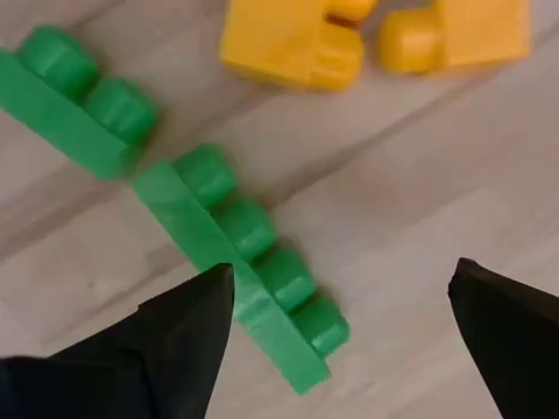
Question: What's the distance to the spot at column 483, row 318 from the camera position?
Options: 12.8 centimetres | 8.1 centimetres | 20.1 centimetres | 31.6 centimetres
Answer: 8.1 centimetres

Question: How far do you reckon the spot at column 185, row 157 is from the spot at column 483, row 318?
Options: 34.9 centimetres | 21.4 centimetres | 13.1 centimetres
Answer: 13.1 centimetres

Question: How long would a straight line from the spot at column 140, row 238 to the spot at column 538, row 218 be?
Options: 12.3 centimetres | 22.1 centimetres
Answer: 22.1 centimetres

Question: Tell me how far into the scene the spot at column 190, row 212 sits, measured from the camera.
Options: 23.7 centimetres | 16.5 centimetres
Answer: 16.5 centimetres

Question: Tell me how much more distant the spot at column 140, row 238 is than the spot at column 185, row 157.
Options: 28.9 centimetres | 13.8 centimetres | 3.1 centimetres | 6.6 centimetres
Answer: 3.1 centimetres

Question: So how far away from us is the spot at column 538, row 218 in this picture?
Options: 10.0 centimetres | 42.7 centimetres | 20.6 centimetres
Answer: 20.6 centimetres

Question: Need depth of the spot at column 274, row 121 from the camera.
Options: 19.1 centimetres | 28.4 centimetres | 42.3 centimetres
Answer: 19.1 centimetres

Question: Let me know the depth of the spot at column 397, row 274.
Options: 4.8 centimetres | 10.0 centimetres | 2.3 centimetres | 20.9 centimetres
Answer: 20.9 centimetres

